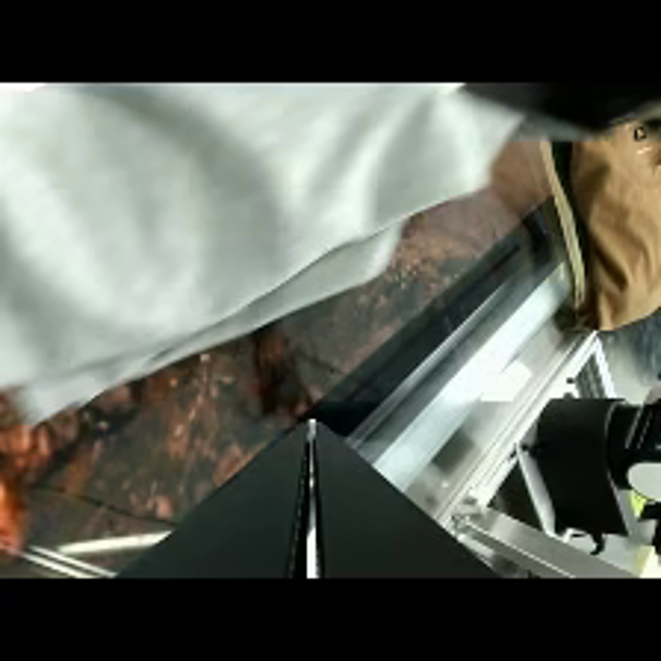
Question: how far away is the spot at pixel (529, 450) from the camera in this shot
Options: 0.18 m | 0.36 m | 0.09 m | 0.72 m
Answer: 0.72 m

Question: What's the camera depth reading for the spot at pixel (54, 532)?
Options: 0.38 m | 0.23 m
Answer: 0.38 m

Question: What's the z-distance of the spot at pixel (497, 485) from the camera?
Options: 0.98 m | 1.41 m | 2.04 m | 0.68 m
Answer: 0.68 m

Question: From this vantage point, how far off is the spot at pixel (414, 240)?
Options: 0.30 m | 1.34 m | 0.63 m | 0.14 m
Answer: 0.63 m

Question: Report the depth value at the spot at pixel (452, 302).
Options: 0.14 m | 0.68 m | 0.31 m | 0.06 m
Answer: 0.68 m

